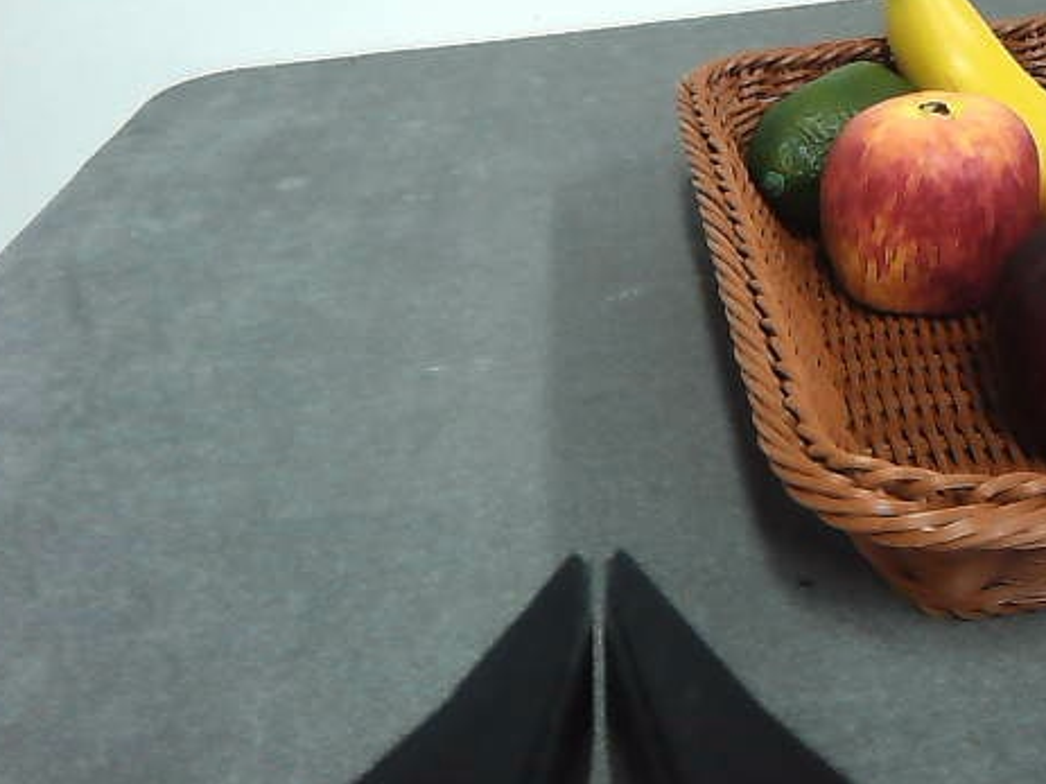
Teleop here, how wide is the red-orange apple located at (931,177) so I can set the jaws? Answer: Around 6.7cm.
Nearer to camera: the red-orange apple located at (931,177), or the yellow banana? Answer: The red-orange apple.
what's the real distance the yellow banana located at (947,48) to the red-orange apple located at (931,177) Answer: Around 10.3cm.
